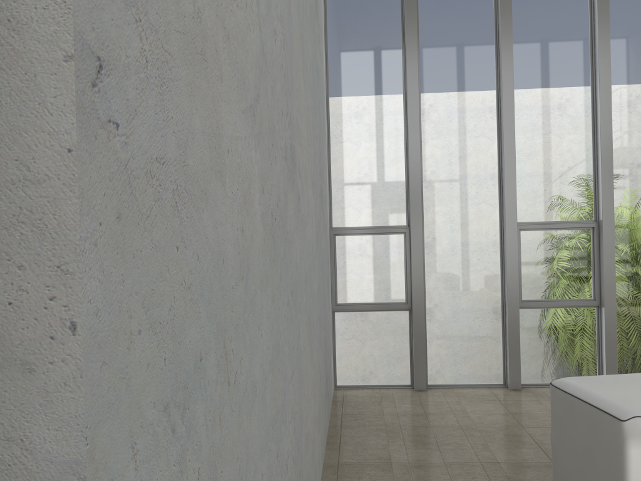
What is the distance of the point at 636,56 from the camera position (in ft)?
17.7

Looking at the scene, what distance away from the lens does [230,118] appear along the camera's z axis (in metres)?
1.19

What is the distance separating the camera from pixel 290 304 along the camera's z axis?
2.15m

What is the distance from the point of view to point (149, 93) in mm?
716

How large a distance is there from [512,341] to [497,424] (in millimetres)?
1172

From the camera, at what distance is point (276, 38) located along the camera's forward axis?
197 cm

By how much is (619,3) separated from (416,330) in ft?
12.3

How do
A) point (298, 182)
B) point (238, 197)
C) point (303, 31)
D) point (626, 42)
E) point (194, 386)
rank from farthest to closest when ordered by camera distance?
point (626, 42), point (303, 31), point (298, 182), point (238, 197), point (194, 386)

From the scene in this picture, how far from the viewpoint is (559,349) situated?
5478 millimetres

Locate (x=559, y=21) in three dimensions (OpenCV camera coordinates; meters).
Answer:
(2.34, -2.15, 5.45)

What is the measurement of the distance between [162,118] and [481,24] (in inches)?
214

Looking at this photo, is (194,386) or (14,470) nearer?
(14,470)

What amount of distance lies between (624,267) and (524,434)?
2238mm

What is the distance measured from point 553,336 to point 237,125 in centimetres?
505

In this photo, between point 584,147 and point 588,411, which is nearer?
point 588,411

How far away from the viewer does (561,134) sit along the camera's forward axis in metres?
5.46

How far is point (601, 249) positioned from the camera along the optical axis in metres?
5.36

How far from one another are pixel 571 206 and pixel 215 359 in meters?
5.22

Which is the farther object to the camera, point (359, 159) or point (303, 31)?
point (359, 159)

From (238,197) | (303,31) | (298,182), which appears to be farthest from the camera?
(303,31)

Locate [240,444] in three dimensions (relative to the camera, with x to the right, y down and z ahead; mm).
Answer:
(-173, 443, 1203)

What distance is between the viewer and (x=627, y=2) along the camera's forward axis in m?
5.41

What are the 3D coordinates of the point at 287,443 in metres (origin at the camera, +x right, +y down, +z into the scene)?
(-0.12, 0.71, 1.95)
